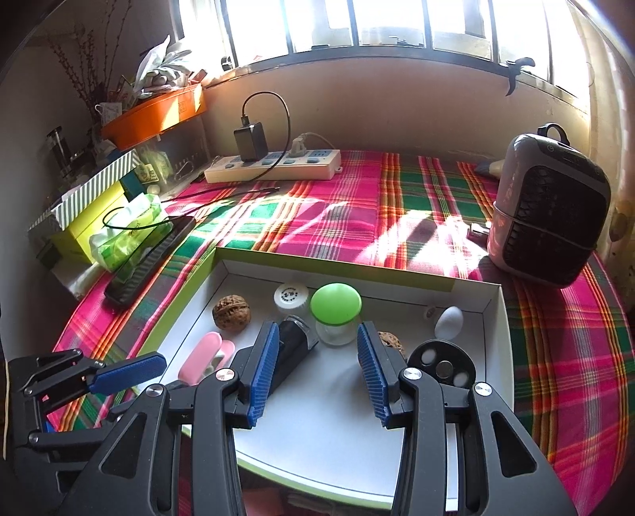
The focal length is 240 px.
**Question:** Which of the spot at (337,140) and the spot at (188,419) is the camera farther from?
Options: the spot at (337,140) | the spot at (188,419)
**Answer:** the spot at (337,140)

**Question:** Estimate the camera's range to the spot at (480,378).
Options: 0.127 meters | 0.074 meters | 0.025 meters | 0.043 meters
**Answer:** 0.127 meters

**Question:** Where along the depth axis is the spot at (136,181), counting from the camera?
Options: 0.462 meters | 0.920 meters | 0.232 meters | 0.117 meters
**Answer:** 0.462 meters

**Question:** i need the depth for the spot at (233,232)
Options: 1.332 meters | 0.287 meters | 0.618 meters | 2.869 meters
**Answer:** 0.287 meters

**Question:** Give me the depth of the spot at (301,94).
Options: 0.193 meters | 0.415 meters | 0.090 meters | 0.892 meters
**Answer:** 0.415 meters

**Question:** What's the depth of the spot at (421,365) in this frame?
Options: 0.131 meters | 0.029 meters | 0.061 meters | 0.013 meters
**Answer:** 0.131 meters

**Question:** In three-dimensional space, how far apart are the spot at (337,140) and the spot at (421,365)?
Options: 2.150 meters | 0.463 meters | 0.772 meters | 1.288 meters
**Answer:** 0.463 meters

